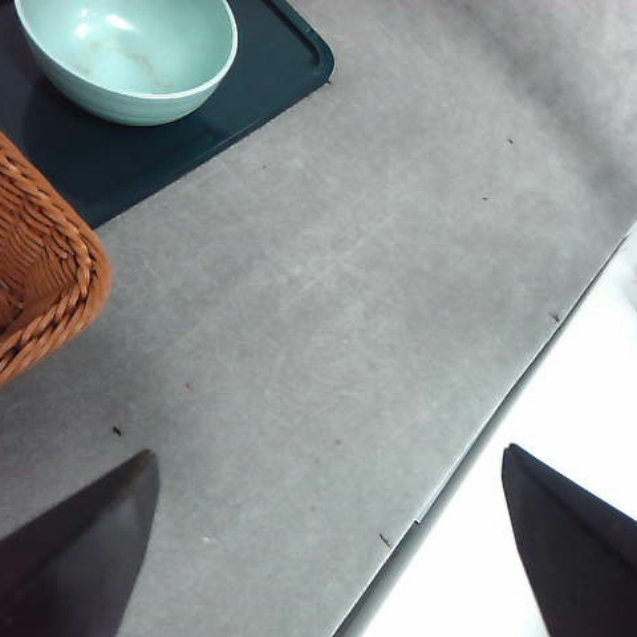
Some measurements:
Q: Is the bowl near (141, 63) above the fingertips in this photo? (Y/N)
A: Y.
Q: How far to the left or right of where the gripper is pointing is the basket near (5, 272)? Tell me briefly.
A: It's 165 millimetres left.
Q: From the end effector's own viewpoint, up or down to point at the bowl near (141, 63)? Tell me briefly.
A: Up from the camera's view.
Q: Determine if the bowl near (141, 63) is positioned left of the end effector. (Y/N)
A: Y
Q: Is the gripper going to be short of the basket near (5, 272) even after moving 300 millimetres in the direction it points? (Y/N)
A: N
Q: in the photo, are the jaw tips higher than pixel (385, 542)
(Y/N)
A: Y.
